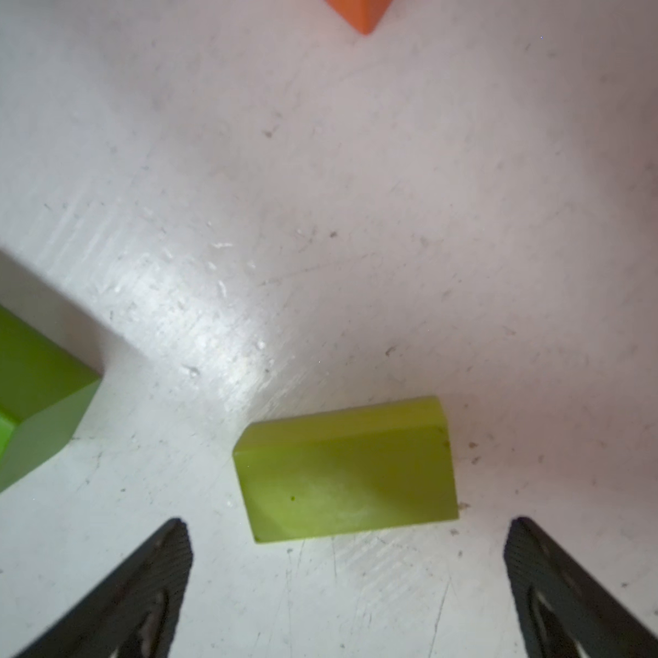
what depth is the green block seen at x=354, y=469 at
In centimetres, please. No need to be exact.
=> 10cm
